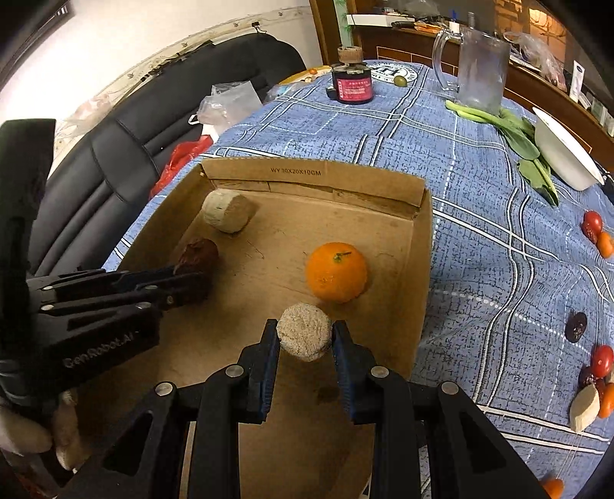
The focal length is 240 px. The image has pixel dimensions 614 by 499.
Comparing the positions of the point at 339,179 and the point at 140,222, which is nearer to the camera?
the point at 339,179

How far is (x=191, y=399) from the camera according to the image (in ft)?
0.211

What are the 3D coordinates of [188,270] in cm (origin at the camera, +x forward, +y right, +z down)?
(14.9, -7.8, 0.4)

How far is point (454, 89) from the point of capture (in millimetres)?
229

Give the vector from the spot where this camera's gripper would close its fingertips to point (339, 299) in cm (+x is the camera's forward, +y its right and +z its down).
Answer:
(0.2, 1.9, -1.7)

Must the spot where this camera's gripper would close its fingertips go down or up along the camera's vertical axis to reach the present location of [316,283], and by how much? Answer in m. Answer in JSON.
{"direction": "up", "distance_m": 0.026}

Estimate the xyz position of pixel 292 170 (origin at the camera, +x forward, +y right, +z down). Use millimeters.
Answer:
(173, -8, -74)

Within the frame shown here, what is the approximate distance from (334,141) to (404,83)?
0.261 meters

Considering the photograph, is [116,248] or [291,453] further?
[116,248]

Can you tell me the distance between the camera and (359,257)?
0.128m

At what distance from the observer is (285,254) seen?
0.168 metres

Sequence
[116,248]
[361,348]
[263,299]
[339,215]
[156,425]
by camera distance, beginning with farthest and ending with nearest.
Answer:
[116,248]
[339,215]
[263,299]
[361,348]
[156,425]

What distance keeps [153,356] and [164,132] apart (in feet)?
3.058

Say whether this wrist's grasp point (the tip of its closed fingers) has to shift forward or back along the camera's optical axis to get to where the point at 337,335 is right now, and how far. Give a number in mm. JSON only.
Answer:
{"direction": "back", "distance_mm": 26}

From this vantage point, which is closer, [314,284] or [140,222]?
[314,284]

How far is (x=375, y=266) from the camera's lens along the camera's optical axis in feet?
0.500

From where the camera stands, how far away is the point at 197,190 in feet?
0.679

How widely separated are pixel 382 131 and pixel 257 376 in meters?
0.267

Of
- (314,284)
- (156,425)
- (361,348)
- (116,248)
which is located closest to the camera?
(156,425)

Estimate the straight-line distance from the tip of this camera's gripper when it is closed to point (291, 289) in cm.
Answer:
3.3

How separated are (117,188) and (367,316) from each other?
0.997m

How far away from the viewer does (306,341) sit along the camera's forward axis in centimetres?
10.2

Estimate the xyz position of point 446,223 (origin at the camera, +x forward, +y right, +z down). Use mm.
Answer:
(160, 112, -33)

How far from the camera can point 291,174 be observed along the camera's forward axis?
0.580 ft

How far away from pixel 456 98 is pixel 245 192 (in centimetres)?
35.3

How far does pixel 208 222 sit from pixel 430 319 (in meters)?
0.172

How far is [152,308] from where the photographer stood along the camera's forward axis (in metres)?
0.082
